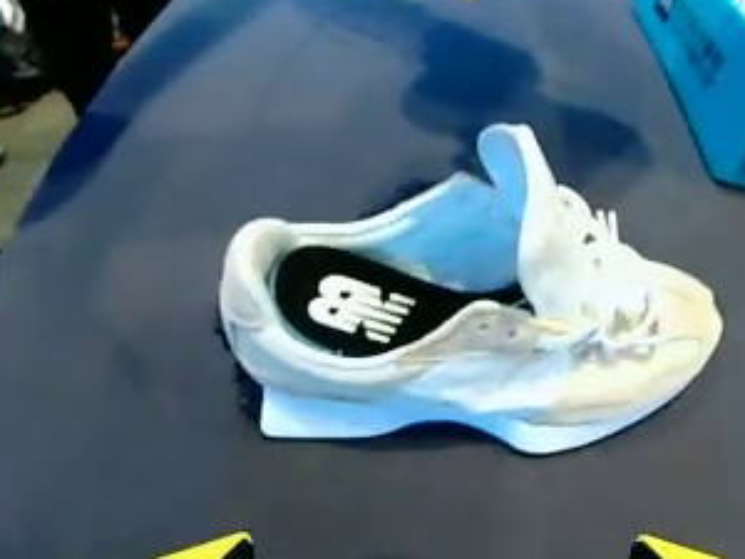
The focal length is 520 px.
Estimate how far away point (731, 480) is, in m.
0.30
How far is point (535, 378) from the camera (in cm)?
25.2
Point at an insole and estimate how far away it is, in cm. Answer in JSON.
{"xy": [351, 304], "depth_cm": 25.2}
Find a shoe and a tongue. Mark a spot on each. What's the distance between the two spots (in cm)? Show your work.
Shoe: pixel (495, 309), depth ≈ 20.6 cm
Tongue: pixel (512, 155), depth ≈ 20.2 cm
Offset across the image ≈ 6.4 cm
Depth offset = 20.6 - 20.2 = 0.4 cm
Straight-line distance = sqrt(offset across the image^2 + depth offset^2) = sqrt(6.4^2 + 0.4^2) = 6.4 cm
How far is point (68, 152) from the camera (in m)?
0.39
